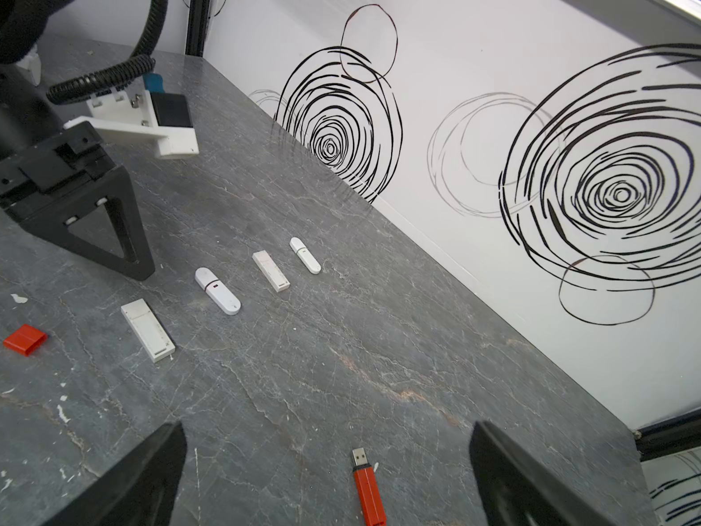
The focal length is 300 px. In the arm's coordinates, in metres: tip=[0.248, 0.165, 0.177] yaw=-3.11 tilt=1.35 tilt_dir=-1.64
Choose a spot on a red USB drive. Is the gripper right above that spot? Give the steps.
Red USB drive: at (367, 495)
Where the gripper would land: below the image
Gap right in the image ≈ 0.103 m
Gap up in the image ≈ 0.032 m
Image right, in the arm's axes = (cos(yaw), sin(yaw)) = (cos(-3.11), sin(-3.11)) = (-1.000, -0.032)
Image up, in the arm's axes = (-sin(yaw), cos(yaw)) = (0.032, -1.000)
Move = gap right × image right + gap up × image up = 0.103 × (-1.000, -0.032) + 0.032 × (0.032, -1.000) = (-0.102, -0.035) m
New position = tip + move = (0.248, 0.165) + (-0.102, -0.035) = (0.146, 0.130) m
Distance to move = √((-0.102)² + (-0.035)²) = 0.108 m
Lined up (within 0.02 m)? 0.108 ≥ 0.02, so no
